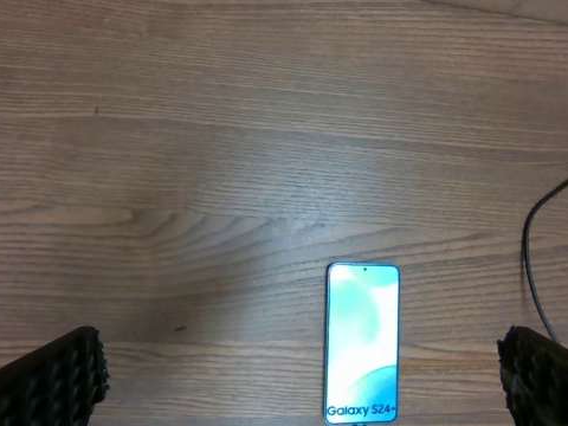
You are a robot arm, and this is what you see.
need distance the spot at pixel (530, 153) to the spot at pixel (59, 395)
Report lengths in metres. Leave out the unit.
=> 0.491
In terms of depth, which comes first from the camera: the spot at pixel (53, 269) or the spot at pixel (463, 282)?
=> spot at pixel (53, 269)
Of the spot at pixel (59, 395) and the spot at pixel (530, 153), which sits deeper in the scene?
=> spot at pixel (530, 153)
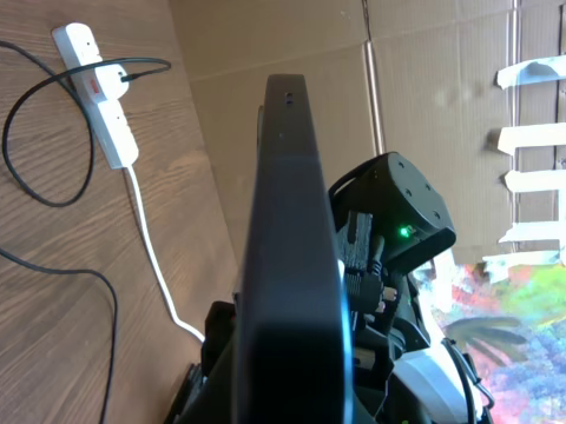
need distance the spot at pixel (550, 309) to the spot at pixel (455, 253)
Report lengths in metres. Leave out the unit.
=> 0.305
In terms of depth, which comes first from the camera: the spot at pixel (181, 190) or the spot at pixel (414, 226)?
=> spot at pixel (414, 226)
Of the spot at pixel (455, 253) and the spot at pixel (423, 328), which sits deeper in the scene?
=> spot at pixel (455, 253)
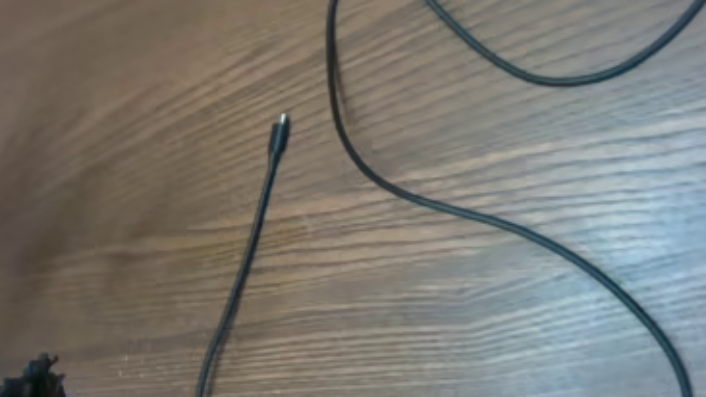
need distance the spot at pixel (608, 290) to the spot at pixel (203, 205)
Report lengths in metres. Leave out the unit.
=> 0.274
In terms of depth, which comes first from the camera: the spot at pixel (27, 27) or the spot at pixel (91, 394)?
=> spot at pixel (91, 394)
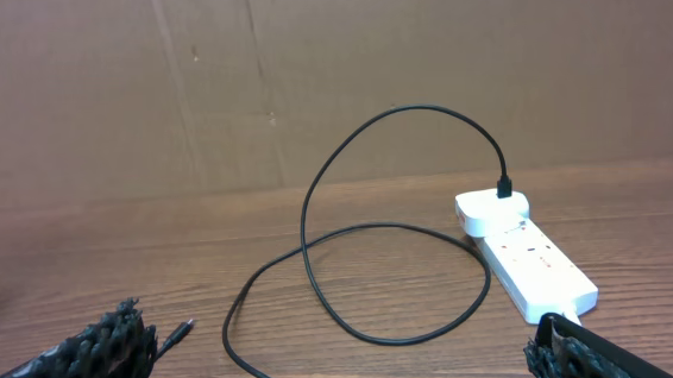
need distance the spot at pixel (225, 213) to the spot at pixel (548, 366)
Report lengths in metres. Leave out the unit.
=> 0.554
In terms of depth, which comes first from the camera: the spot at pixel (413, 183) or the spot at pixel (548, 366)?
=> spot at pixel (548, 366)
